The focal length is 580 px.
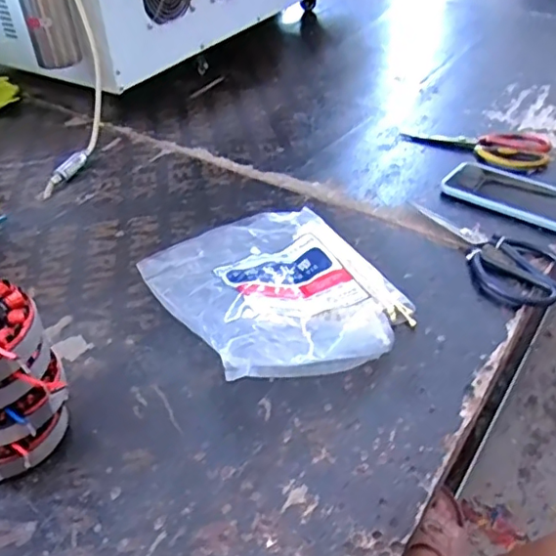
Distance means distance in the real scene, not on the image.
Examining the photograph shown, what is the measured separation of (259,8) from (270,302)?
78.5 cm

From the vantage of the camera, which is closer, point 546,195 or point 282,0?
point 546,195

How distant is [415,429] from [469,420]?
0.140 ft

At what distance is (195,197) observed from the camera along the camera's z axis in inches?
27.92

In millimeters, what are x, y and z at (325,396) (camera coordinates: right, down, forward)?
(39, 96, 469)

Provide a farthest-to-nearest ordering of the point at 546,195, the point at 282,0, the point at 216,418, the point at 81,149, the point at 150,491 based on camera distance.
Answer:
1. the point at 282,0
2. the point at 81,149
3. the point at 546,195
4. the point at 216,418
5. the point at 150,491

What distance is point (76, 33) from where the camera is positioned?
2.608ft

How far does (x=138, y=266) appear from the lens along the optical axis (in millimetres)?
606

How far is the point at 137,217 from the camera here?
2.219 feet

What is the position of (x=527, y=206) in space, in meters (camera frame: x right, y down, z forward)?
(0.285, -0.081, 0.659)

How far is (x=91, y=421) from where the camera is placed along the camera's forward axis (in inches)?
17.89

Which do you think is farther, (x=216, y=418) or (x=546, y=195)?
(x=546, y=195)

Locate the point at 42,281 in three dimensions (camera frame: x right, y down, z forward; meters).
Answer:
(-0.243, 0.004, 0.593)

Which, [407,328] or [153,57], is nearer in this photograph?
[407,328]

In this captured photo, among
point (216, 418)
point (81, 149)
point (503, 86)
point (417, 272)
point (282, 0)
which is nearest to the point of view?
point (216, 418)

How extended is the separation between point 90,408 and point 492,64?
938 mm

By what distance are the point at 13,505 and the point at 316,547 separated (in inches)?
8.28

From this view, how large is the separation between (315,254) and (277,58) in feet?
2.211

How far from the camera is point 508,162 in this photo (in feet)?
2.460

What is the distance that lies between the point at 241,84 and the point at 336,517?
832mm

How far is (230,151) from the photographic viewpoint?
79.2 cm

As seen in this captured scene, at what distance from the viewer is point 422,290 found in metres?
0.560

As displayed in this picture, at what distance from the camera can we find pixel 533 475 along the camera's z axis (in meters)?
0.999
